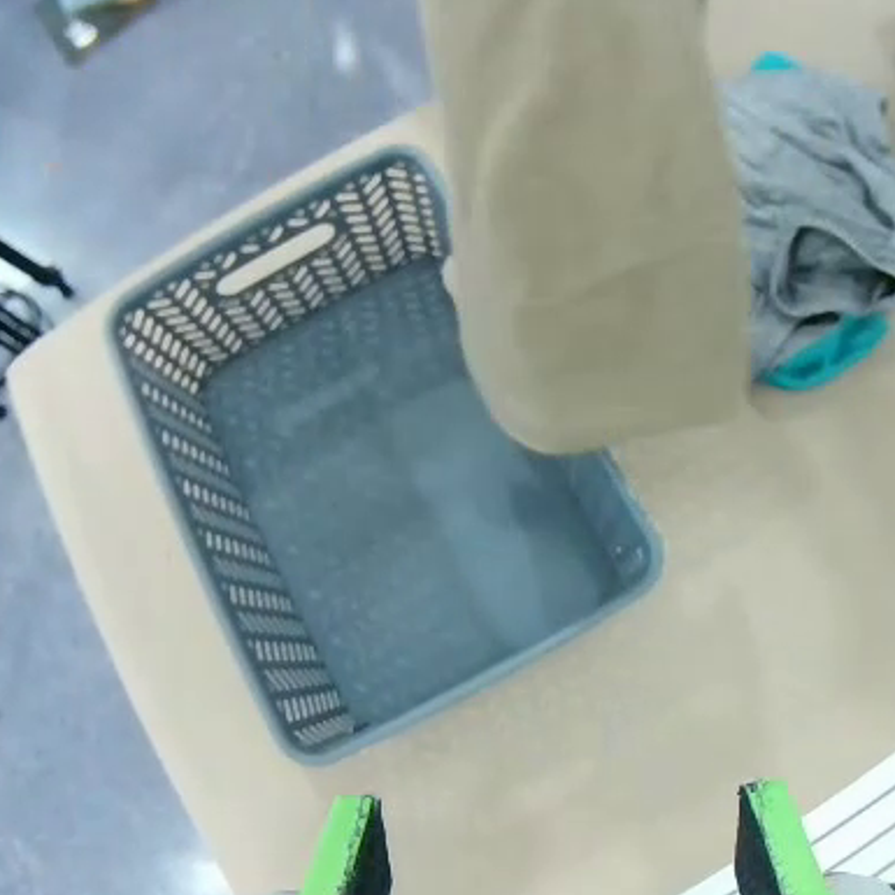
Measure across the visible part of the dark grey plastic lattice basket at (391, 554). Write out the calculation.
Real size: about 32.1 cm
Edges: (240, 230), (489, 679)
Size in pixels = sqrt((489 - 240)^2 + (679 - 230)^2) = 513 px
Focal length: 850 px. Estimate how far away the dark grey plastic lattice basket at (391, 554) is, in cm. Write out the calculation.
Distance from the camera = focal length * real size / size in pixels = 850 * 32.1 / 513 = 53.2 cm
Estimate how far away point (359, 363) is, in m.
0.58
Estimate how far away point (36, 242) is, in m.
1.63
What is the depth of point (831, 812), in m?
0.64
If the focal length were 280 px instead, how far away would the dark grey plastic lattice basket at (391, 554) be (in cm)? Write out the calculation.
Distance from the camera = focal length * real size / size in pixels = 280 * 32.1 / 513 = 17.5 cm
